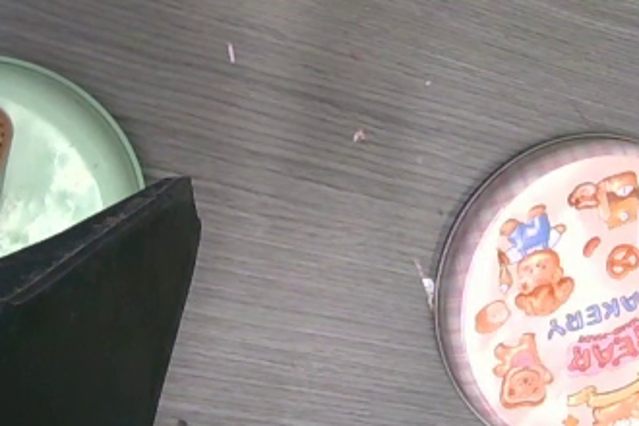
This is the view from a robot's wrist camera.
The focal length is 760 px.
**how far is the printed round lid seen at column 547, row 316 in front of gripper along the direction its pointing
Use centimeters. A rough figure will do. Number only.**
5

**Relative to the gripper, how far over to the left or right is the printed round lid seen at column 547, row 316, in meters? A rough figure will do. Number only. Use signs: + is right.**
0.05

